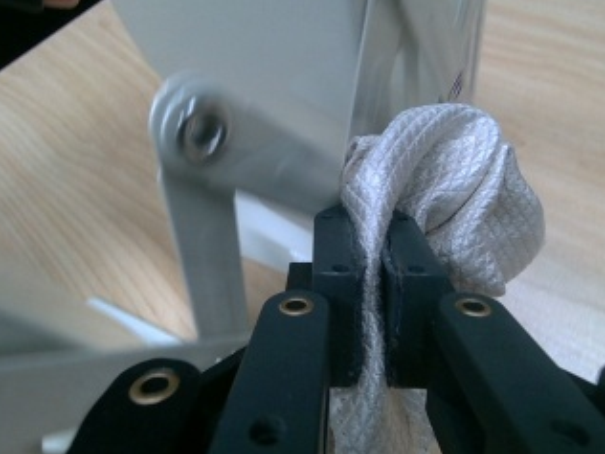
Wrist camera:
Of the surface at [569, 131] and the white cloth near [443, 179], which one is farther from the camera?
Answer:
surface at [569, 131]
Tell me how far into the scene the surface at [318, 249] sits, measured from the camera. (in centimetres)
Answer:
8.7
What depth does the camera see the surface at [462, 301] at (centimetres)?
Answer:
7.2
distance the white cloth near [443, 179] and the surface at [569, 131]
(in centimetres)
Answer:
15.5
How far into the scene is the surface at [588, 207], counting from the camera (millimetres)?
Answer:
191
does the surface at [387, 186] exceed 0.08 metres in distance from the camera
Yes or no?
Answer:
yes
